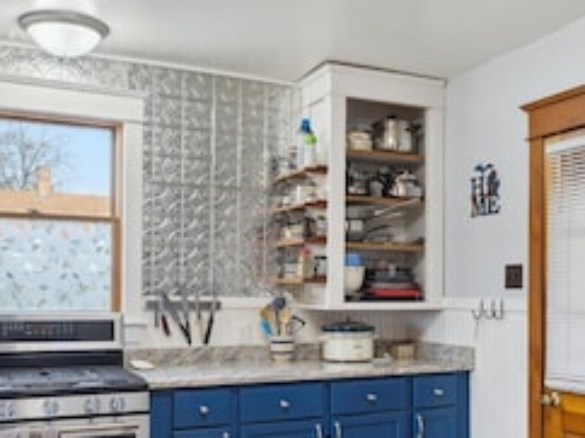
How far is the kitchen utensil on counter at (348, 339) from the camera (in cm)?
405.1
